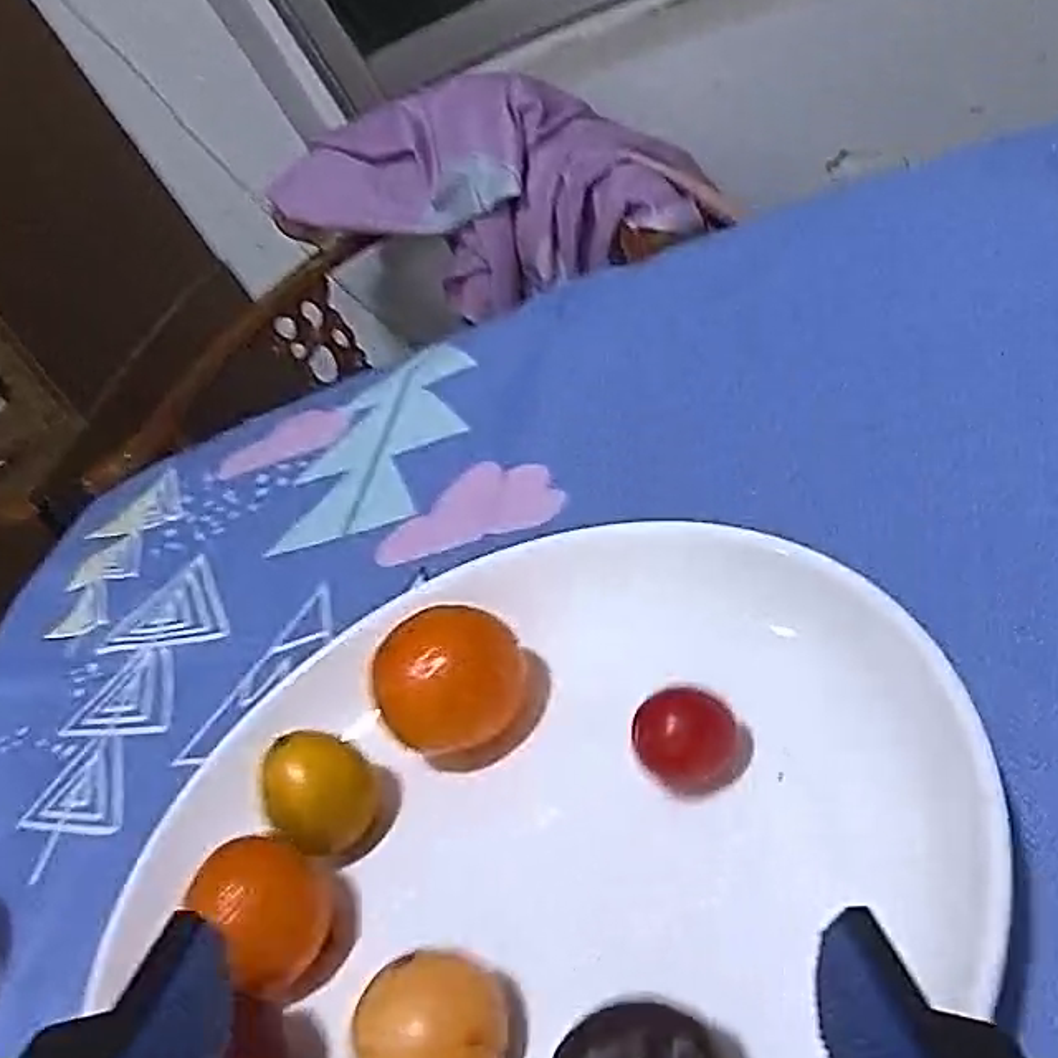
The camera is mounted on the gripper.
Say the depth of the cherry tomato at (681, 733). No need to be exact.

25 cm, roughly.

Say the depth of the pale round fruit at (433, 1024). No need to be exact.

22 cm, roughly.

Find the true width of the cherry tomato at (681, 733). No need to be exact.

roughly 3 cm

